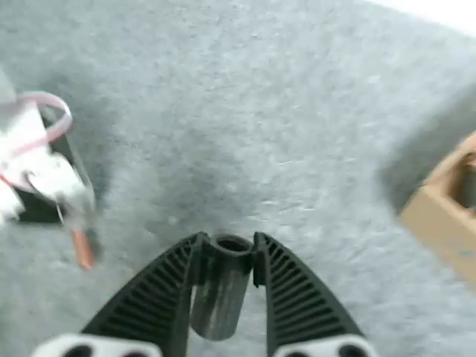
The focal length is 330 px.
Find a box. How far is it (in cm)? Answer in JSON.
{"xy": [433, 215], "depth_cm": 21.8}
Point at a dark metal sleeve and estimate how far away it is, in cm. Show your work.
Location: (227, 264)
Endpoints: (212, 340), (232, 235)
Apparent span = √((232 - 212)² + (340 - 235)²) = 107 px
Real span ≈ 3.9 cm
Distance = focal length × real span / apparent span = 330 × 3.9 / 107 = 12.0 cm
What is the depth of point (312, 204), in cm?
26.4
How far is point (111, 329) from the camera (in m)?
0.078
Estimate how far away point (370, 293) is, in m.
0.229
